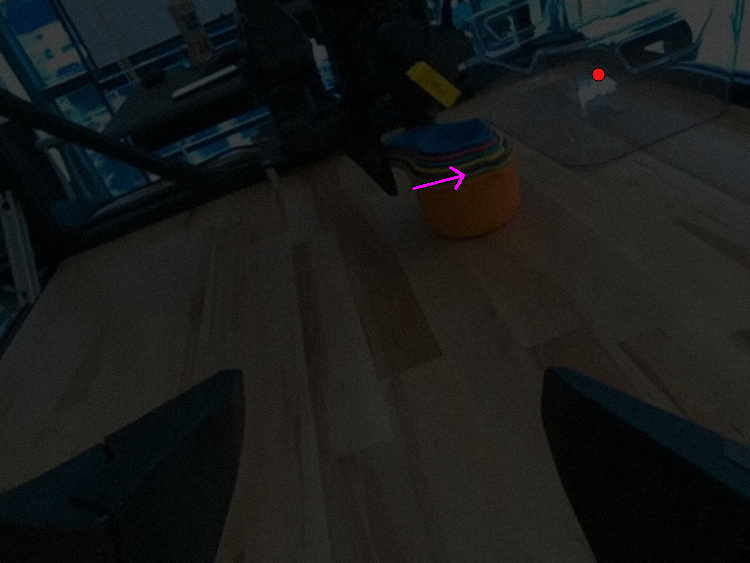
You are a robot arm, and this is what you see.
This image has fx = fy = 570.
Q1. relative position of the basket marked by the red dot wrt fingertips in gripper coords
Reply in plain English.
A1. To get to the basket marked by the red dot: 18.9 centimeters to the right, 6.2 centimeters up and 38.4 centimeters forward.

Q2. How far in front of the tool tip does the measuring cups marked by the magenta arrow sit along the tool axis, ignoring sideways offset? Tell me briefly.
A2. Roughly 32.9 centimeters.

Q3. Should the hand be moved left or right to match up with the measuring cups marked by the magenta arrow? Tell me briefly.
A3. Right.

